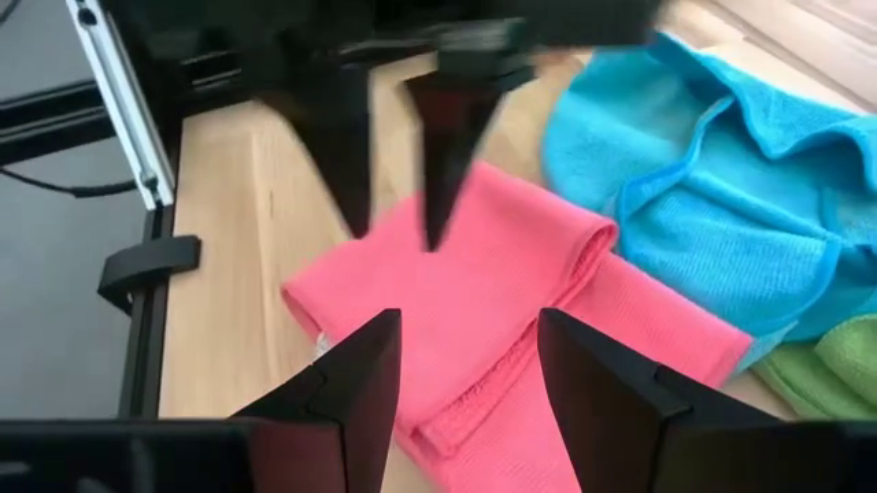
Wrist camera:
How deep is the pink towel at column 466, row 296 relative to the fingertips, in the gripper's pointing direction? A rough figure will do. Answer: Projected onto the approach axis, the distance from the fingertips to the pink towel at column 466, row 296 comes to 10cm.
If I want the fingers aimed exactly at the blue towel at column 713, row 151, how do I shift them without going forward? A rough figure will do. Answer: To point right at the blue towel at column 713, row 151, I need to shift 16cm to the right and 2cm up.
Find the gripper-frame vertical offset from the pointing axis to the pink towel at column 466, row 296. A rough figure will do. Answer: The up/down move of the end effector in its own frame that lines it up with the pink towel at column 466, row 296 is 4cm down.
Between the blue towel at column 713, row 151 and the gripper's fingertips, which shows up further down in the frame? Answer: The gripper's fingertips are further down in the frame.
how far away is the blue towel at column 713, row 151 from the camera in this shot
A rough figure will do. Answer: The blue towel at column 713, row 151 lies at roughly 27cm from the camera.
